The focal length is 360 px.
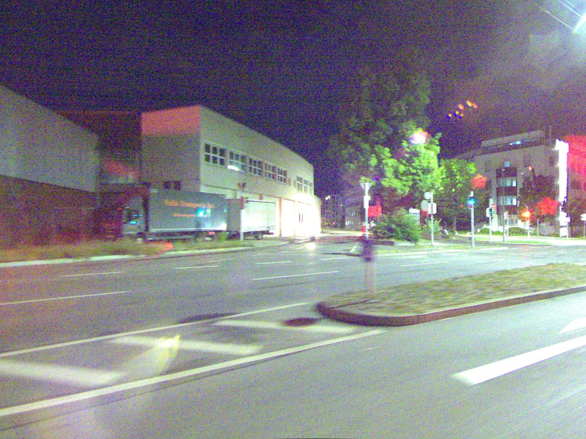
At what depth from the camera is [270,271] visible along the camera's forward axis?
10575 mm

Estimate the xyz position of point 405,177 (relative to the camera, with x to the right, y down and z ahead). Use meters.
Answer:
(8.37, -2.96, 26.15)

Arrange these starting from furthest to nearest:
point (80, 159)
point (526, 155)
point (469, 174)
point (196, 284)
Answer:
1. point (526, 155)
2. point (469, 174)
3. point (80, 159)
4. point (196, 284)

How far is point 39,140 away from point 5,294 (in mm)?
24683

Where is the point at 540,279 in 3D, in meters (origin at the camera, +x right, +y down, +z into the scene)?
(6.01, 1.40, 8.37)

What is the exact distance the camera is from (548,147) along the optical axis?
65.8 metres

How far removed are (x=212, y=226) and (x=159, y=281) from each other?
20721 mm

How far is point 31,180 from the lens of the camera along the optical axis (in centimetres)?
2668

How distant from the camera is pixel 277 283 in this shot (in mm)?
8729

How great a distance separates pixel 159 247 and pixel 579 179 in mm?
90467

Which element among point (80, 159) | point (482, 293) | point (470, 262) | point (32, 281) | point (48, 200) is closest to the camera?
point (482, 293)

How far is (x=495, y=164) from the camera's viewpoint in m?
70.8

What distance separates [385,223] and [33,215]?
84.2 ft

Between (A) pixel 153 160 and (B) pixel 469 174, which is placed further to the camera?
(B) pixel 469 174

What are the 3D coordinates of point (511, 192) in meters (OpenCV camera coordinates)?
(42.20, -5.08, 67.12)

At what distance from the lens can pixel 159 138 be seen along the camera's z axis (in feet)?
112

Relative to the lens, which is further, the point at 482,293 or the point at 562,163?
the point at 562,163

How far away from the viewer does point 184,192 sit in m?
26.7

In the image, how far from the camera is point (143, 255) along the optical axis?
625 inches

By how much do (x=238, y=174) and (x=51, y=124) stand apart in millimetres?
15799

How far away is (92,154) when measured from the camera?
35.0 meters

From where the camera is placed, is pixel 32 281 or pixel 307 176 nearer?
pixel 32 281

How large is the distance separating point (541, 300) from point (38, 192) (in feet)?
103
